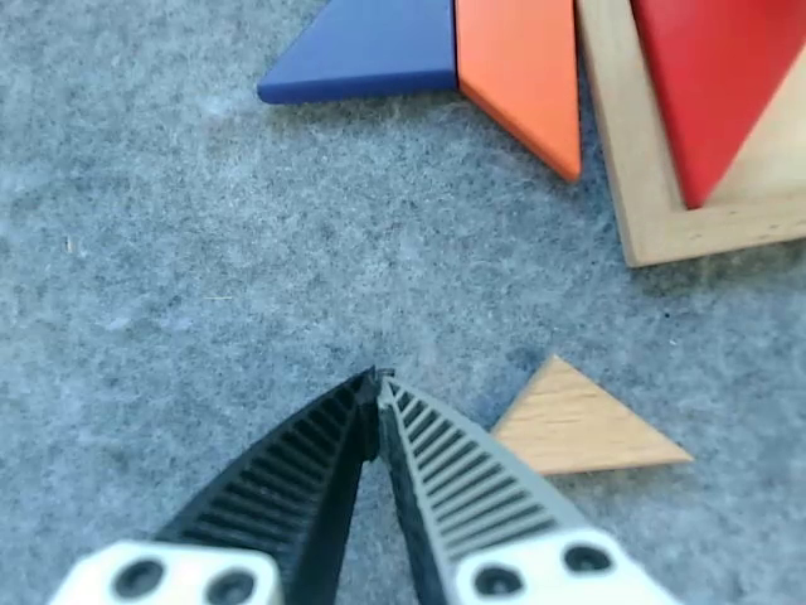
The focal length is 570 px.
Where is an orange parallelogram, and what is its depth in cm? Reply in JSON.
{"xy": [516, 51], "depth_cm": 12.0}
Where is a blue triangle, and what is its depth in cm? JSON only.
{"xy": [365, 47], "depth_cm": 12.6}
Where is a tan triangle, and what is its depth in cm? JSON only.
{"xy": [563, 425], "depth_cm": 11.6}
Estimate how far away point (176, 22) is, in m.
0.140
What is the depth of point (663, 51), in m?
0.116
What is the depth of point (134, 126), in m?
0.140
